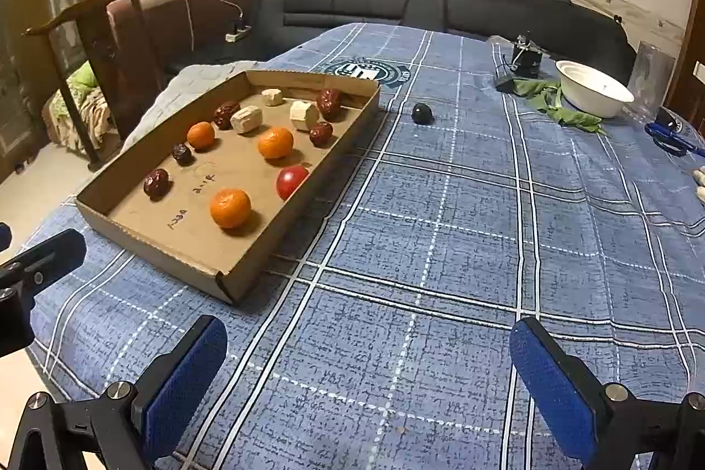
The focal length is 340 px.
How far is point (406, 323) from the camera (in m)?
0.202
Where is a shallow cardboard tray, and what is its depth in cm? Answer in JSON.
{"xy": [163, 233], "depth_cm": 24.6}
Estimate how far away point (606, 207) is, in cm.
28.4
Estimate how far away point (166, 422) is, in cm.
6.1
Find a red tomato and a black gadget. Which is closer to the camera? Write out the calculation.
Red tomato: pixel (291, 180), depth ≈ 26.2 cm
Black gadget: pixel (526, 60), depth ≈ 50.8 cm
Compare the depths: 26.2 < 50.8
Closer to the camera: red tomato
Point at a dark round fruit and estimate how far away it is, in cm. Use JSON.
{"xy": [422, 113], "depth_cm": 37.3}
